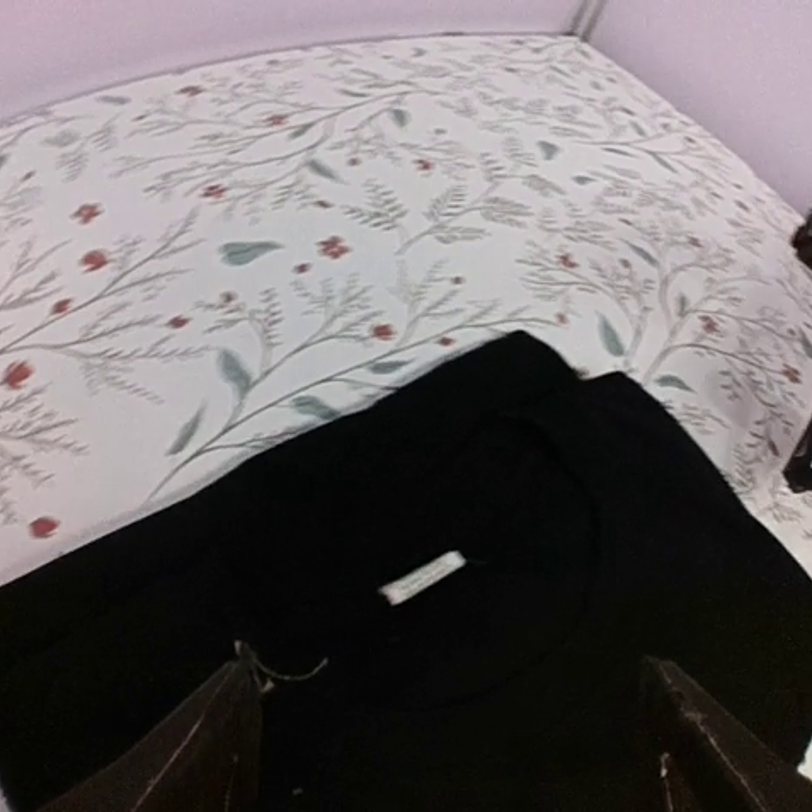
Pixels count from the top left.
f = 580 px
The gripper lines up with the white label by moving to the left.
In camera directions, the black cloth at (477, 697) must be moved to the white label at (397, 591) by 2.8 centimeters left, 3.6 centimeters up and 1.2 centimeters forward.
